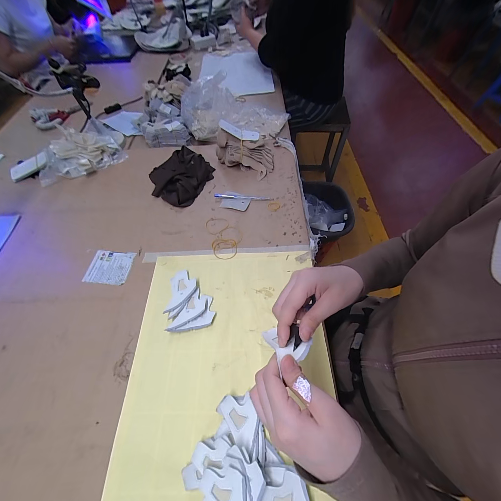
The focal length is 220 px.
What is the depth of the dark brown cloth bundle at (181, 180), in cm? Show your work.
Endpoints: (200, 154), (163, 200)
True size ~ 15.2 cm
Size in pixels = sqrt((200 - 163)**2 + (200 - 154)**2) = 59 px
Distance from the camera = focal length * true size / size in pixels = 220 * 15.2 / 59 = 56.7 cm
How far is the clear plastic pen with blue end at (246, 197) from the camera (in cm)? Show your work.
Endpoints: (214, 195), (270, 198)
True size ~ 13.6 cm
Size in pixels = sqrt((270 - 214)**2 + (198 - 195)**2) = 56 px
Distance from the camera = focal length * true size / size in pixels = 220 * 13.6 / 56 = 53.4 cm
